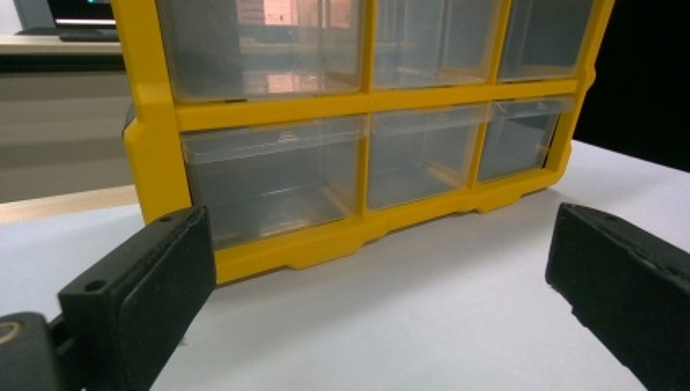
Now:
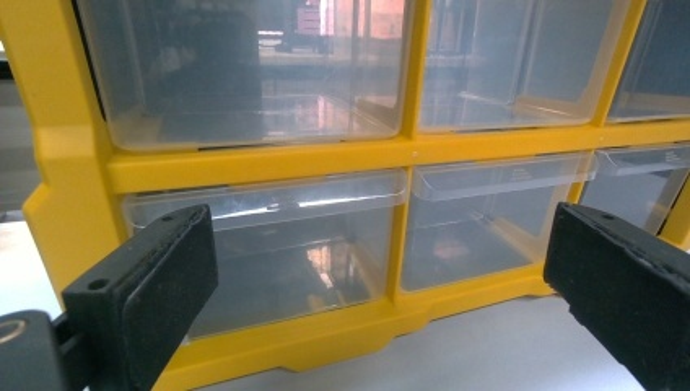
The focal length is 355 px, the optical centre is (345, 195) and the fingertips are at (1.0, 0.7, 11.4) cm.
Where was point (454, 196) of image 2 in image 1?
[400, 132]
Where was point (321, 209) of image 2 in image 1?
[310, 142]
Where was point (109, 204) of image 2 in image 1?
[178, 137]
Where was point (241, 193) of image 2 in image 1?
[255, 132]
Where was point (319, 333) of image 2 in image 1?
[311, 240]
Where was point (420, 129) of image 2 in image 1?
[373, 87]
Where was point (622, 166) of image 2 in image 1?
[510, 112]
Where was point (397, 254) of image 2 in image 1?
[363, 181]
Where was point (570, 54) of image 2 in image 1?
[469, 35]
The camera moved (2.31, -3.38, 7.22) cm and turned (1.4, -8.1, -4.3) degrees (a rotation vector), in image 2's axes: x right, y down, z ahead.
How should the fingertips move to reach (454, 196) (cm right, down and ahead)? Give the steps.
Same point in image 1: (400, 132)
Lens distortion: small
Corrected for the turn = (400, 132) rotated by (-1.4, 8.1, 4.3) degrees = (457, 145)
Shift in y = 145 − 196 = -51 px
Pixels from centre = 145 − 195 = -50 px
Depth = (focal length × move down − pixels from centre × move ahead) ÷ shift = (355 × (-3.38) − (-50) × 7.22) ÷ (-51) = (-1199.9 − (-361)) ÷ (-51) = -838.9 ÷ (-51) = 16.4 cm
Right of the camera = (x − centre x) × depth ÷ focal length = (454 − 345) × 16.4 ÷ 355 = 5.0 cm
Down from the camera = (y − centre y) × depth ÷ focal length = (196 − 195) × 16.4 ÷ 355 = 0.0 cm
Offset = (right, down, depth) − fingertips = (5.0, 0.0, 16.4) − (1.0, 0.7, 11.4) = (4.0, -0.7, 5.0) cm
Would closing now pinch that exact spot? no
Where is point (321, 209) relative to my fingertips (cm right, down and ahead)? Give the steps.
Same point in image 1: (310, 142)
Lens distortion: small
Corrected for the turn = (310, 142) rotated by (-1.4, 8.1, 4.3) degrees = (364, 150)
Shift in y = 150 − 209 = -59 px
Pixels from centre = 150 − 195 = -45 px
Depth = (focal length × move down − pixels from centre × move ahead) ÷ shift = (355 × (-3.38) − (-45) × 7.22) ÷ (-59) = (-1199.9 − (-324.9)) ÷ (-59) = -875 ÷ (-59) = 14.8 cm
Right of the camera = (x − centre x) × depth ÷ focal length = (321 − 345) × 14.8 ÷ 355 = -1.0 cm
Down from the camera = (y − centre y) × depth ÷ focal length = (209 − 195) × 14.8 ÷ 355 = 0.6 cm
Offset = (right, down, depth) − fingertips = (-1.0, 0.6, 14.8) − (1.0, 0.7, 11.4) = (-2.0, -0.1, 3.4) cm
Would closing now pinch that exact spot? no
